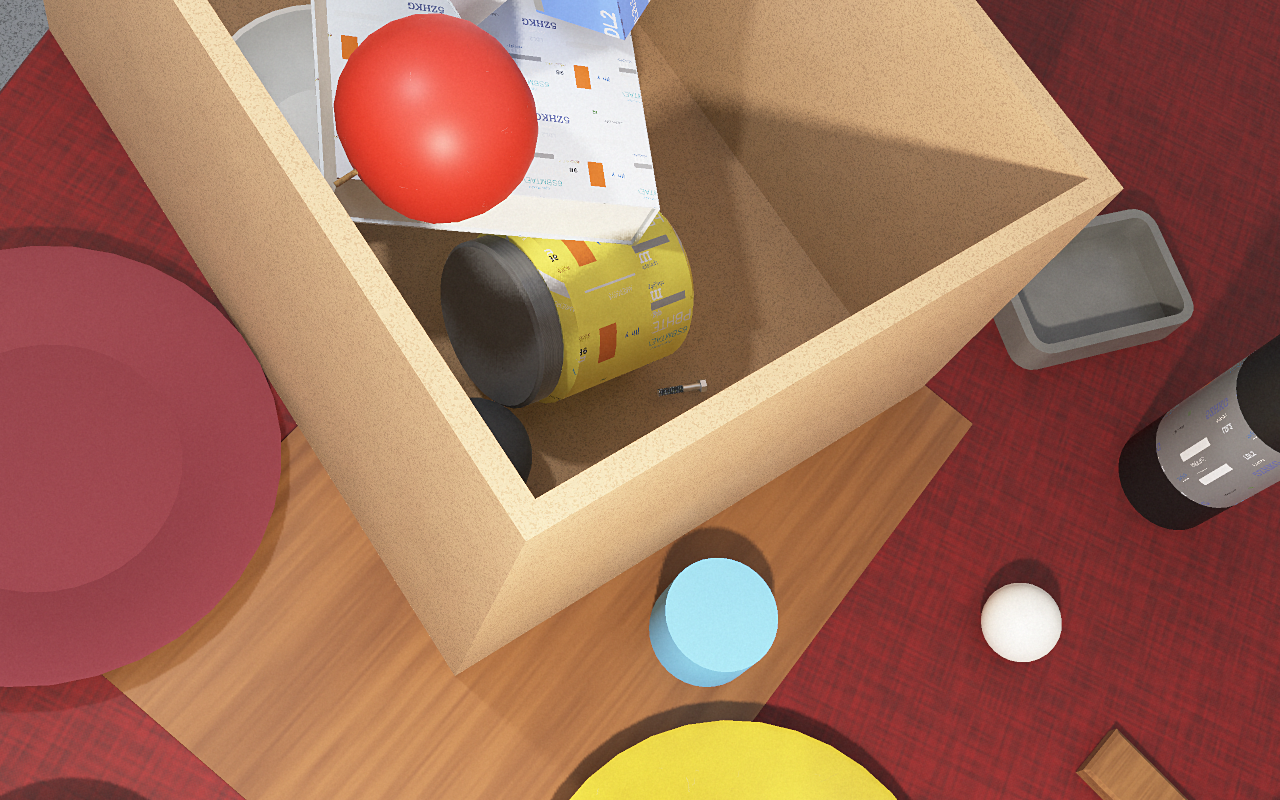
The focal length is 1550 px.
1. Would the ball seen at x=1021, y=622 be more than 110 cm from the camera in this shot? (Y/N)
N.
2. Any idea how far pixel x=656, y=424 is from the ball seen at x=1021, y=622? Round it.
Best guess: 21 cm.
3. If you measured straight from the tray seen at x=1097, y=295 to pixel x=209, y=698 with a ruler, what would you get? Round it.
About 53 cm, straight-line.
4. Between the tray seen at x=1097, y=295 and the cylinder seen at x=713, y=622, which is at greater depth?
My answer is the tray.
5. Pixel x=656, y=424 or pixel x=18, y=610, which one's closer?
The nearer one is pixel x=18, y=610.
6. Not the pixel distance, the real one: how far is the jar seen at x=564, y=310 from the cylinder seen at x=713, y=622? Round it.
About 16 cm.
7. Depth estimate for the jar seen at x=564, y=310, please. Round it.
Depth: 70 cm.
